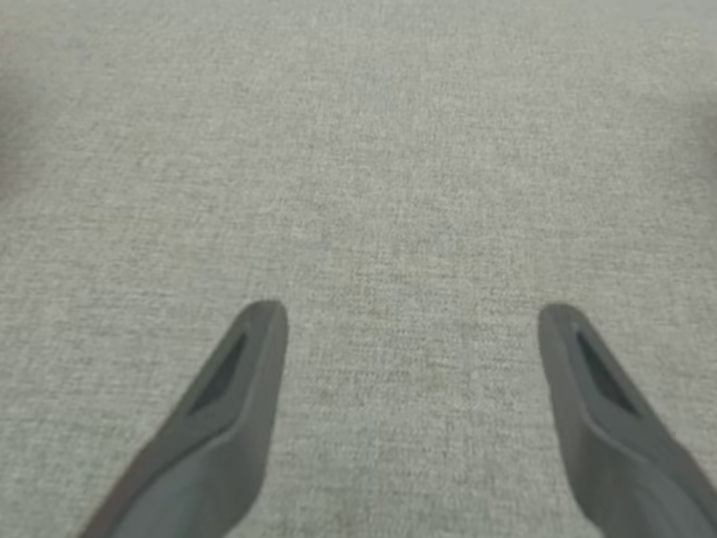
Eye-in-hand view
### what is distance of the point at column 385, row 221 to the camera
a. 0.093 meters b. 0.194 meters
b

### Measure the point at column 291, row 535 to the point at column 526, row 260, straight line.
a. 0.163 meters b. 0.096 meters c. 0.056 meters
b

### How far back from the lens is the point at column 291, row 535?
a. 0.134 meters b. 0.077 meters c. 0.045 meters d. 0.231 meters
a

